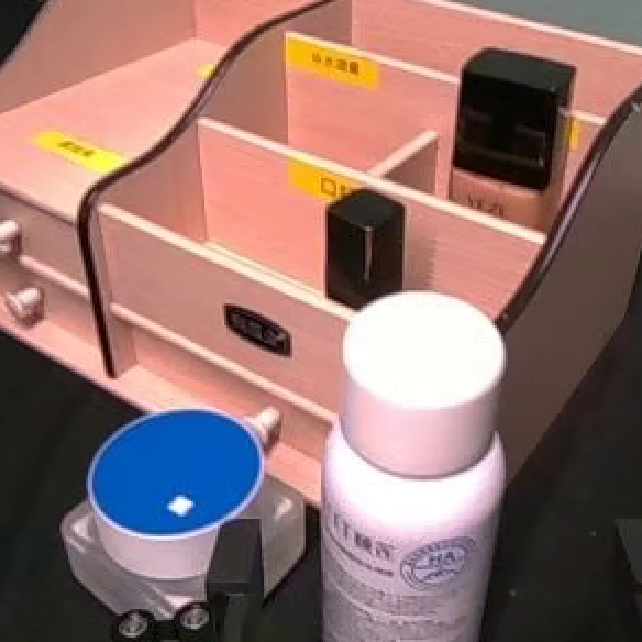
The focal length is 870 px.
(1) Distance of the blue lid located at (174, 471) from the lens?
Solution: 26.7 cm
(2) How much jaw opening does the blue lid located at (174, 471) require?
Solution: 5.3 cm
